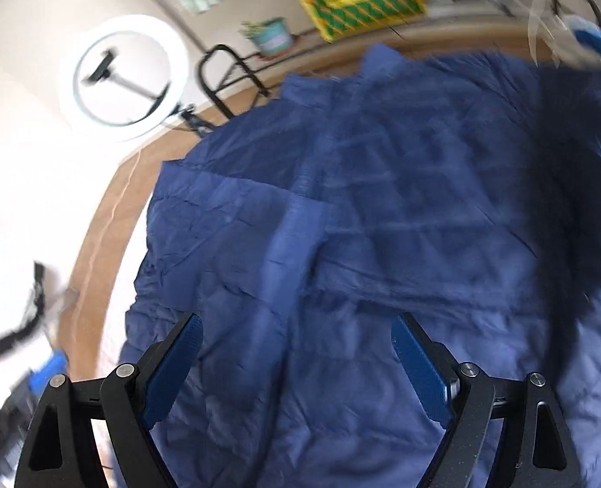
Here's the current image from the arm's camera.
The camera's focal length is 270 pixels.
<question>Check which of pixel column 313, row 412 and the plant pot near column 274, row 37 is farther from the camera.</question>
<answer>The plant pot near column 274, row 37, it's more distant.</answer>
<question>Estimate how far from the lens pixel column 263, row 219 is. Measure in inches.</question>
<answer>Roughly 10.1in.</answer>
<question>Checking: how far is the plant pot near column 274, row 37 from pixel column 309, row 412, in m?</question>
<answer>Straight line: 0.951m.</answer>
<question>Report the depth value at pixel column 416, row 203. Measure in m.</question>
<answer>0.184m, roughly.</answer>
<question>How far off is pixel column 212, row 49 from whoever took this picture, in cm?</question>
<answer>79.4cm.</answer>
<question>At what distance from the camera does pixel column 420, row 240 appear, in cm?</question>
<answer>Its depth is about 17.0cm.</answer>
